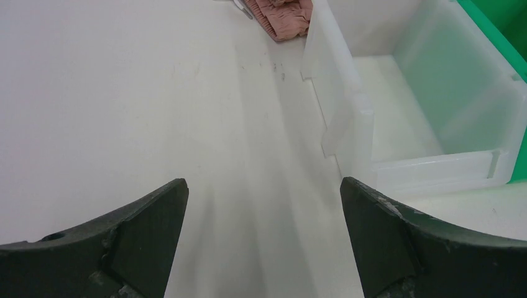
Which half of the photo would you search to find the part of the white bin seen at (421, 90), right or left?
right
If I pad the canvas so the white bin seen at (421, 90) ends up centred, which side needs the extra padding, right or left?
right
